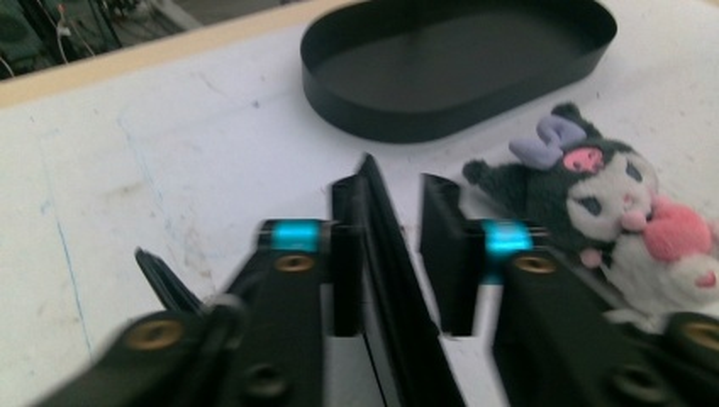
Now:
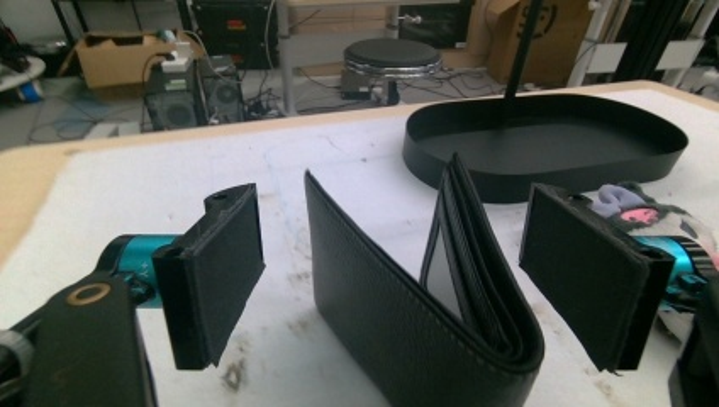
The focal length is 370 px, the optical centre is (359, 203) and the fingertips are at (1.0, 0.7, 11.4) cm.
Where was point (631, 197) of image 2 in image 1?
[573, 131]
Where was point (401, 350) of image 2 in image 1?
out of view
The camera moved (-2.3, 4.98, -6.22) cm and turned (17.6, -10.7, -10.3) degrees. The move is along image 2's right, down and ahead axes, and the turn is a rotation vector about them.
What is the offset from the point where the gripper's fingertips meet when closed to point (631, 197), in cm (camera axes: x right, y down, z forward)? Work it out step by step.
Same point in image 1: (573, 131)
Lens distortion: small
Corrected for the turn = (573, 131) rotated by (-17.6, 10.7, 10.3) degrees = (679, 296)
Parallax in y = 296 - 197 = 99 px
Pixels from centre = 296 - 203 = 93 px
Depth = (focal length * move down - pixels from centre * move ahead) / parallax = (370 * 4.98 - 93 * (-6.22)) / 99 = (1842.6 - (-578.46)) / 99 = 2421.06 / 99 = 24.5 cm
Right of the camera: about 18.3 cm
Down from the camera: about -0.4 cm
Offset = (right, down, depth) - fingertips = (18.3, -0.4, 24.5) - (1.0, 0.7, 11.4) = (17.3, -1.1, 13.1) cm
Would the fingertips close on that exact spot? no
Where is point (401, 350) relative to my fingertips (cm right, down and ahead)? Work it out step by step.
Same point in image 1: out of view, so can't triangulate
Depth by eye: about 13.6 cm
Right of the camera = (x - centre x) * depth / focal length = (401 - 359) * 13.6 / 370 = 1.5 cm
Down from the camera = (y - centre y) * depth / focal length = (350 - 203) * 13.6 / 370 = 5.4 cm
Offset = (right, down, depth) - fingertips = (1.5, 5.4, 13.6) - (1.0, 0.7, 11.4) = (0.5, 4.7, 2.2) cm
Would the fingertips close on that exact spot? no
